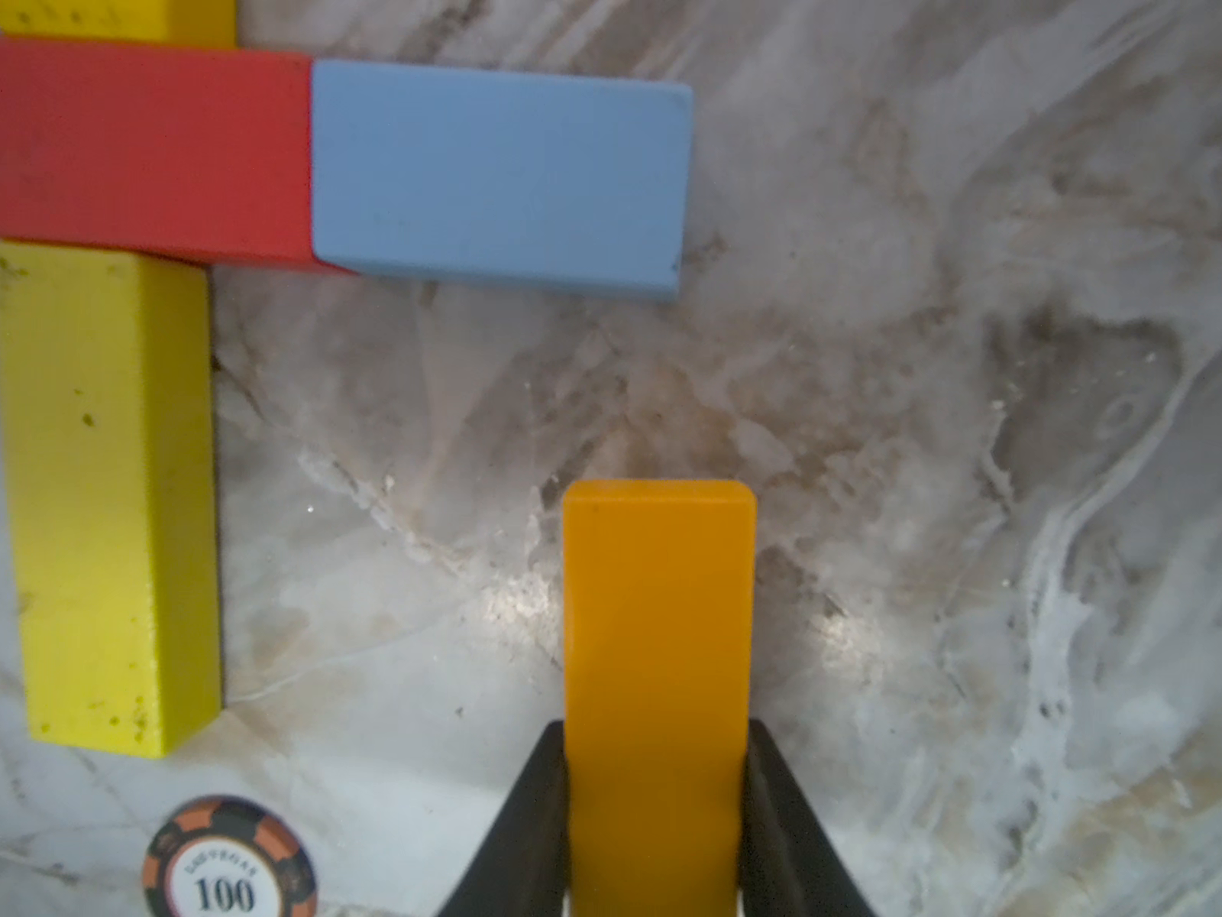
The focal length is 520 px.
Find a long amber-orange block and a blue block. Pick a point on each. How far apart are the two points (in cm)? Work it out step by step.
Long amber-orange block: pixel (659, 539), depth ≈ 7.6 cm
Blue block: pixel (480, 176), depth ≈ 8.0 cm
Offset across the image ≈ 5.9 cm
Depth offset = 8.0 - 7.6 = 0.4 cm
Distance = sqrt(offset across the image^2 + depth offset^2) = sqrt(5.9^2 + 0.4^2) = 5.9 cm
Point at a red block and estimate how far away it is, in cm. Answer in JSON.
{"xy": [144, 147], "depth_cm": 8.3}
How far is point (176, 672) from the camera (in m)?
0.101
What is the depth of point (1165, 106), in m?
0.086
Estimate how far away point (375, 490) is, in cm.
10.4
